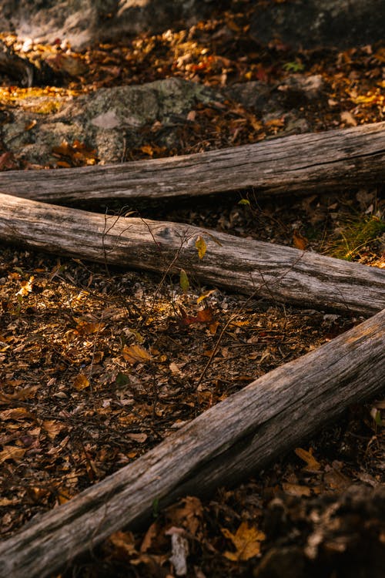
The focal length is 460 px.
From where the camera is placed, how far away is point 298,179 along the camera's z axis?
392 cm

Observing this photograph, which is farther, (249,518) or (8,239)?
(8,239)

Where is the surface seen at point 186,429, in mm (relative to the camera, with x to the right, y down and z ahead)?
(-27, 652, 2145)

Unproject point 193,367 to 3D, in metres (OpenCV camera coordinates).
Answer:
(0.01, 0.49, 2.86)

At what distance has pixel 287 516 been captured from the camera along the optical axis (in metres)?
1.48

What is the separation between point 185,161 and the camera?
13.4 feet

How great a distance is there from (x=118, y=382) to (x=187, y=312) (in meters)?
1.07

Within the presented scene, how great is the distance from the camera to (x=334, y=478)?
2215mm

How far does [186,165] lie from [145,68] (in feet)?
8.61

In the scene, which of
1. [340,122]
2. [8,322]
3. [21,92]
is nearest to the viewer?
[8,322]

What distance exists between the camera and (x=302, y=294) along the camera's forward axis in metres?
3.21

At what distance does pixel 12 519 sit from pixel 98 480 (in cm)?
40

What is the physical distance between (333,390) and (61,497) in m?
1.41

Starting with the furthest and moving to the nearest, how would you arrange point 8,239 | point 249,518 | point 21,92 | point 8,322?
point 21,92 > point 8,239 > point 8,322 > point 249,518

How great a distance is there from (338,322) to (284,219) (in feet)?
4.24

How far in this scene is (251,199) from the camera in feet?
13.4

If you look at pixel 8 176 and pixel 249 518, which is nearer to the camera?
pixel 249 518

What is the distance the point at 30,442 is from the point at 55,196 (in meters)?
2.38

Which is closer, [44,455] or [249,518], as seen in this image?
[249,518]

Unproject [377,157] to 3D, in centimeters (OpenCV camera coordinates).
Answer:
(151, -107, 377)

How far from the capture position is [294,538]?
1446mm

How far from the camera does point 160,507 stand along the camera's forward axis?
193cm

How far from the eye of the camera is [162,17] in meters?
6.30
